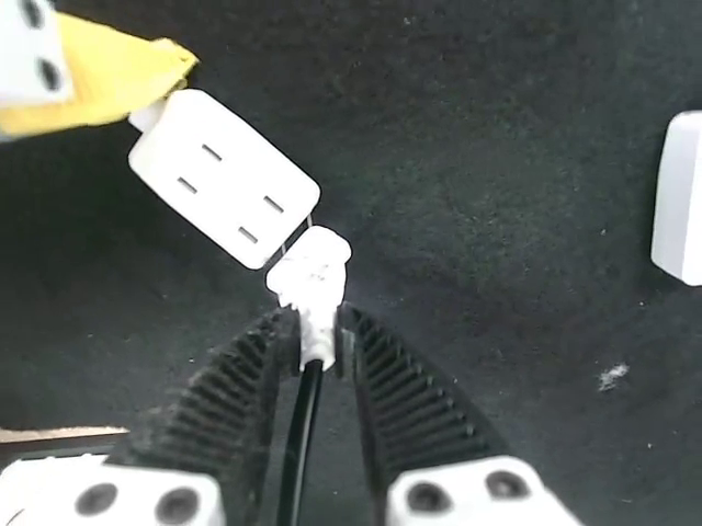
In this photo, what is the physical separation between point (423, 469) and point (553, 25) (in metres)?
0.125

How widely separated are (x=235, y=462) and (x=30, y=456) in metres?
0.165

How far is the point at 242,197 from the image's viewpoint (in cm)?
14.7

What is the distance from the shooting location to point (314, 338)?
0.131m

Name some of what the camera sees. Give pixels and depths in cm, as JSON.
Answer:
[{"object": "outlet block", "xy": [225, 179], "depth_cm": 14.6}]

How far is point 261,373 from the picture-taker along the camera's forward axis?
10.5 centimetres

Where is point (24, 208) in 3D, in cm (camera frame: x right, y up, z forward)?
(-10.3, 1.5, 16.0)

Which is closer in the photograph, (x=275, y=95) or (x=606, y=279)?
(x=275, y=95)

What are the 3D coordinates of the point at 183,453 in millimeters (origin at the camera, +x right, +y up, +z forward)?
(-27, -33, 83)

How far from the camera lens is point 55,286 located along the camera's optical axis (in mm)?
171

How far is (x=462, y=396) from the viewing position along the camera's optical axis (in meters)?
0.097

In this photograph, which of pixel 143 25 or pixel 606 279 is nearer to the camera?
pixel 143 25

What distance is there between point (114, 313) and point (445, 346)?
0.118m

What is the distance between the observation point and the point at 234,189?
5.77 inches

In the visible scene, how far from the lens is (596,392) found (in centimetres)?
19.0

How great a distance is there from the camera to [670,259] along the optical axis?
15.9 centimetres

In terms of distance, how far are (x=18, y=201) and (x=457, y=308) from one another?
0.149 m

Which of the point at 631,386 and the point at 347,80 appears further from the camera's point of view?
the point at 631,386
